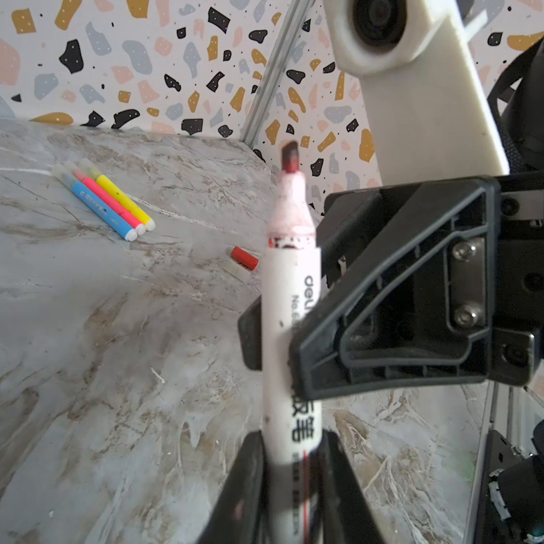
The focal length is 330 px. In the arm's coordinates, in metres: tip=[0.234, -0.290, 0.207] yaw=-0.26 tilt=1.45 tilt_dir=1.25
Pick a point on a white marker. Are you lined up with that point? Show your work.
White marker: at (291, 264)
Where the gripper would land if it went straight down: (294, 457)
Offset right in the image ≈ -0.025 m
Offset up in the image ≈ 0.018 m
Image right, in the arm's axes = (cos(yaw), sin(yaw)) = (cos(-0.26), sin(-0.26)) = (0.966, -0.257)
Image up, in the arm's axes = (-sin(yaw), cos(yaw)) = (0.257, 0.966)
Move = offset right * image right + offset up * image up = -0.025 * (0.966, -0.257) + 0.018 * (0.257, 0.966) = (-0.020, 0.024) m
New position = tip + move = (0.234, -0.290) + (-0.020, 0.024) = (0.214, -0.266) m
Length of the move = sqrt((-0.020)^2 + 0.024^2) = 0.031 m
Lined up (within 0.02 m)? 0.031 >= 0.02, so no
